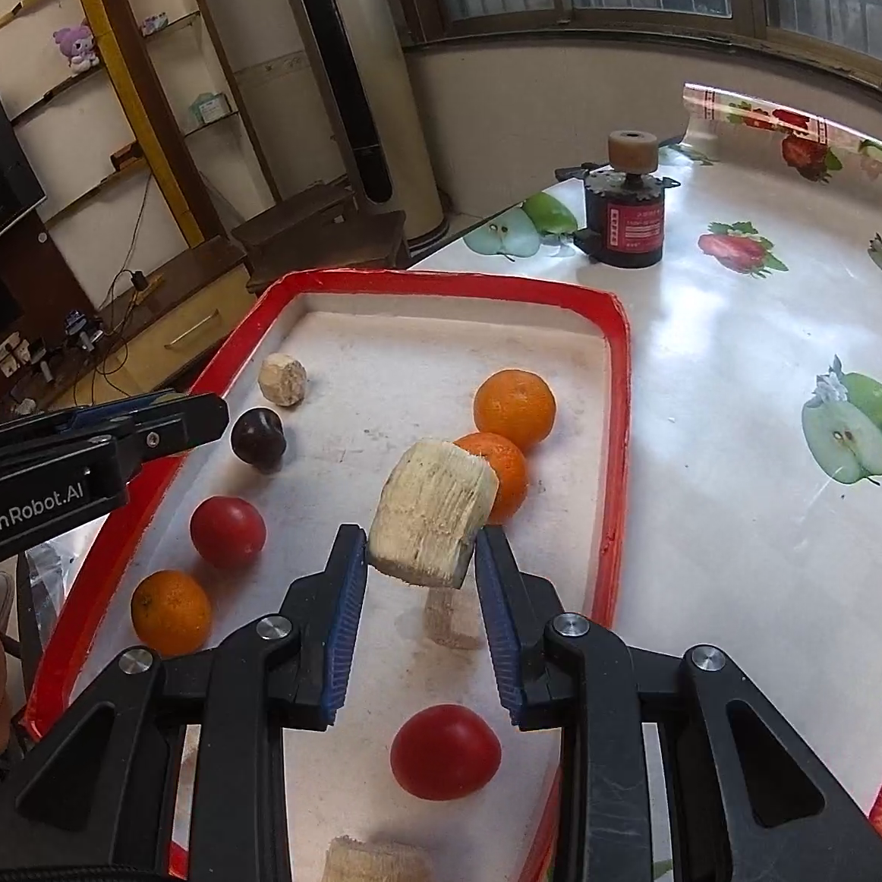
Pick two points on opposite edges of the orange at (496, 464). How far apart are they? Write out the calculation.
Physical size ~ 3.2 cm
Opposite edges: (482, 432), (516, 510)
Size in pixels = sqrt((516 - 482)**2 + (510 - 432)**2) = 85 px
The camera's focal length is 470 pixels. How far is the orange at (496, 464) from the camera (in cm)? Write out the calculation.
Depth = focal length * physical size / size in pixels = 470 * 3.2 / 85 = 17.7 cm
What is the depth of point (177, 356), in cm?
154.5
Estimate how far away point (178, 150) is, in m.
1.443
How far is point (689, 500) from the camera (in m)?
0.173
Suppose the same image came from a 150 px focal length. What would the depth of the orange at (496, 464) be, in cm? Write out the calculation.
Depth = focal length * physical size / size in pixels = 150 * 3.2 / 85 = 5.6 cm
